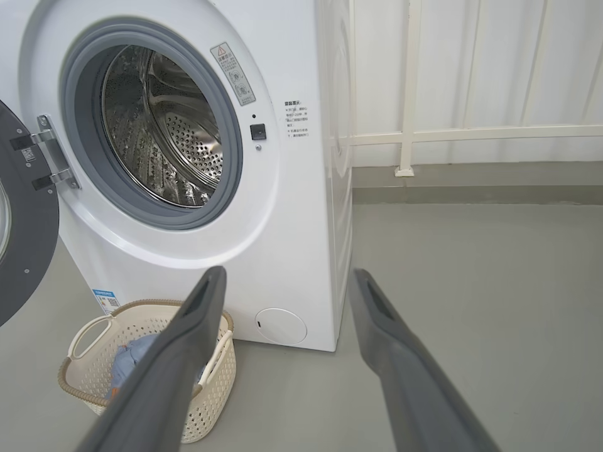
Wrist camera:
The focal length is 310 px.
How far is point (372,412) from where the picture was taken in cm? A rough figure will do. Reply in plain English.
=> About 53cm from the camera.
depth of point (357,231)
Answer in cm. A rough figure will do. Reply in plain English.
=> Its depth is about 106cm.
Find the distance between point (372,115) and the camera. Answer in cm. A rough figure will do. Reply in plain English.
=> Maybe 119cm.
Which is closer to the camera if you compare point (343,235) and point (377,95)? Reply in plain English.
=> Point (343,235) is closest.
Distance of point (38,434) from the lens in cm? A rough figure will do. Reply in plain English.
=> Maybe 52cm.
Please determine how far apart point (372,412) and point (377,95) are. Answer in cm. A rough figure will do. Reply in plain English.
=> ~102cm
